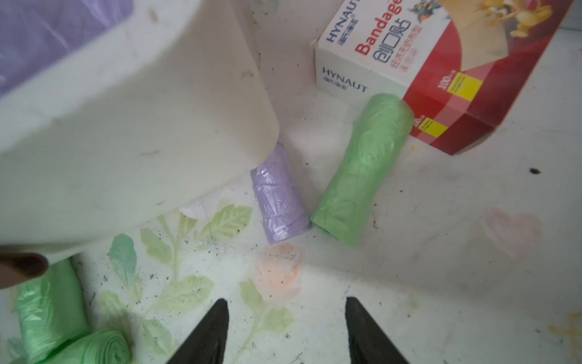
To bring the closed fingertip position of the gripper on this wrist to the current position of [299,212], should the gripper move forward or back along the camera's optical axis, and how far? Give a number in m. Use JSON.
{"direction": "forward", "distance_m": 0.058}

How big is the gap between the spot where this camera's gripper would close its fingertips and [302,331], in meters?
0.089

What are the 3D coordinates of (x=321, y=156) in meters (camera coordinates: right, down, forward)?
(0.032, -0.028, 0.184)

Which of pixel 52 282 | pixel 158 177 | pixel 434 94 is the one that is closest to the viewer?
pixel 158 177

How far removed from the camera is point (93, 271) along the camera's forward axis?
209 millimetres

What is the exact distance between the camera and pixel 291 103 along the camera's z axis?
0.649ft

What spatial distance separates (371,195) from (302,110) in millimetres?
100

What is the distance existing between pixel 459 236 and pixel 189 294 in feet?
0.748

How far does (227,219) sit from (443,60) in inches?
7.85

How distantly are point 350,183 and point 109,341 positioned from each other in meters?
0.229

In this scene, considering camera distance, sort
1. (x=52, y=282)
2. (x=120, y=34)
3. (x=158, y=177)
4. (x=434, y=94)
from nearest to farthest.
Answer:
(x=120, y=34)
(x=158, y=177)
(x=434, y=94)
(x=52, y=282)

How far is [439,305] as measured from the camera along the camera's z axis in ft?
0.492

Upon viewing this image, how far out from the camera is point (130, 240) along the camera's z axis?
20.6 centimetres

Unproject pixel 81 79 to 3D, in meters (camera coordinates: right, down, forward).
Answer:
(-0.044, -0.022, 0.044)

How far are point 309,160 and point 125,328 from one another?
0.226 meters

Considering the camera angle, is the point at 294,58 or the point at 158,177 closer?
the point at 158,177

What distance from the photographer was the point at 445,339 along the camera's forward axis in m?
0.146

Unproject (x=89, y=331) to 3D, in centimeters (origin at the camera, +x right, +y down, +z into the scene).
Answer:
(-18.5, 12.4, 19.1)

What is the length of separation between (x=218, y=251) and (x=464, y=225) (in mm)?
203

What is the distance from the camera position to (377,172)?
0.473 feet

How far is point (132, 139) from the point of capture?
5.8cm

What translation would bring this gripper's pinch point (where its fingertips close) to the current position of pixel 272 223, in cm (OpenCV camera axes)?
(-1.1, -2.7, 6.0)

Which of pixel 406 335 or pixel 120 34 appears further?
pixel 406 335

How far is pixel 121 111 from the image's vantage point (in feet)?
0.163

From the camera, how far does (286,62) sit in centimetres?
20.7

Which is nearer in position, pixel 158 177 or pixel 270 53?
pixel 158 177

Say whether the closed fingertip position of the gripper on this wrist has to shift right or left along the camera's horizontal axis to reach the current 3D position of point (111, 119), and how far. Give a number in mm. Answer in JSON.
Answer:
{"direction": "left", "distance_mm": 44}
